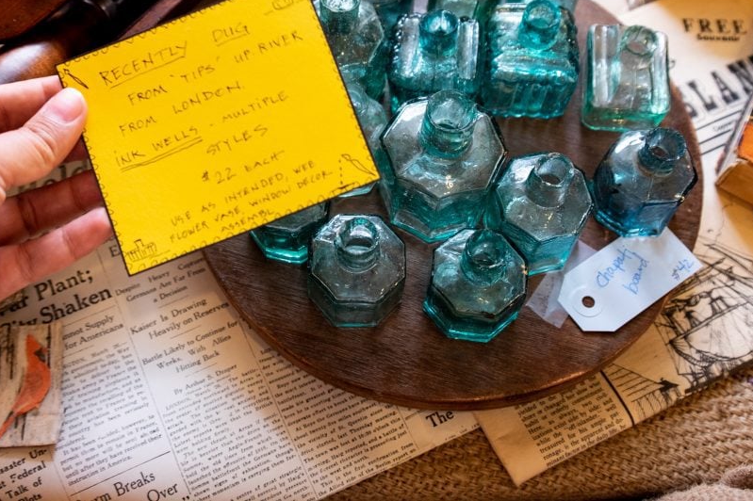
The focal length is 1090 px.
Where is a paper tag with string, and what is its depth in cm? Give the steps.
Location: (625, 281)
Endpoints: (565, 310), (688, 249)
Size in the image = sqrt((688 - 565)**2 + (310 - 249)**2) = 137 px
Actual size ~ 8.2 cm
Depth = focal length * actual size / size in the image = 1090 * 8.2 / 137 = 65.2 cm
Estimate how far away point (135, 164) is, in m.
0.56
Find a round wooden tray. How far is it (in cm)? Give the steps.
Location: (410, 330)
Endpoints: (286, 356), (699, 210)
Size in the image = sqrt((699 - 286)**2 + (356 - 210)**2) = 438 px
Actual size ~ 25.5 cm
Depth = focal length * actual size / size in the image = 1090 * 25.5 / 438 = 63.5 cm
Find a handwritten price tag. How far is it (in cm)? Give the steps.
Location: (218, 124)
Endpoints: (99, 182), (334, 63)
Size in the image = sqrt((334 - 99)**2 + (182 - 63)**2) = 263 px
Actual size ~ 13.5 cm
Depth = focal length * actual size / size in the image = 1090 * 13.5 / 263 = 56.0 cm
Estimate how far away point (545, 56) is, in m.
0.66
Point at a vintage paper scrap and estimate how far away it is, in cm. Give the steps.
Location: (22, 388)
Endpoints: (22, 445), (32, 326)
Size in the image = sqrt((32 - 22)**2 + (445 - 326)**2) = 119 px
Actual size ~ 7.4 cm
Depth = focal length * actual size / size in the image = 1090 * 7.4 / 119 = 67.8 cm
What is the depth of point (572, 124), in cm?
69.7
